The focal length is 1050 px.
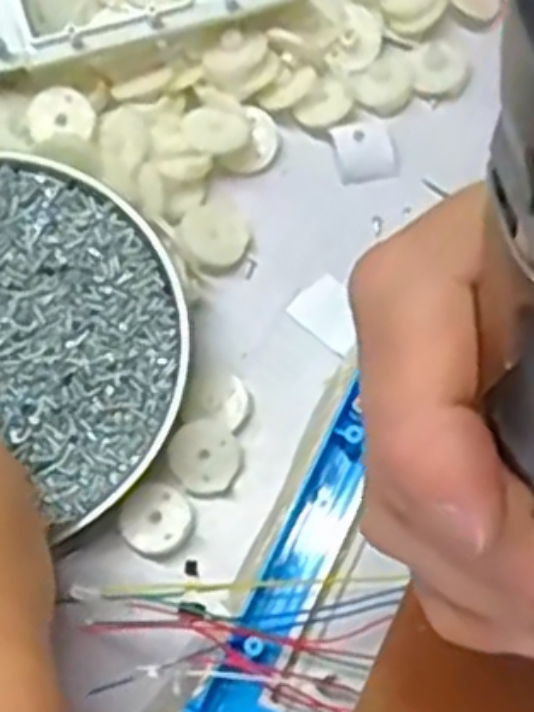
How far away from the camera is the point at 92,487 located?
34.1 centimetres

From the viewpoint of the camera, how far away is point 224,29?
388 millimetres

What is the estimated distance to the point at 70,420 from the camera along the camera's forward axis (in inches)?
13.87

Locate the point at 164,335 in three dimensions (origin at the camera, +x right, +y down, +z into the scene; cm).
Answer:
(-3.3, -0.6, 35.1)

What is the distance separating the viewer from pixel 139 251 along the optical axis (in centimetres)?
35.6

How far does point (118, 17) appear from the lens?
0.398m

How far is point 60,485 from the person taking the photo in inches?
13.60

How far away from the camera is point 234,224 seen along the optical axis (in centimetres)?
38.0

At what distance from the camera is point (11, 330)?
1.177 feet

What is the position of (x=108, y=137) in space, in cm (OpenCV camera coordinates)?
(-5.4, -7.4, 37.7)

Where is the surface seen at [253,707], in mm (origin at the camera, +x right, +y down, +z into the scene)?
(-4, 101, 294)

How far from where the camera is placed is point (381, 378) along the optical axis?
154 mm
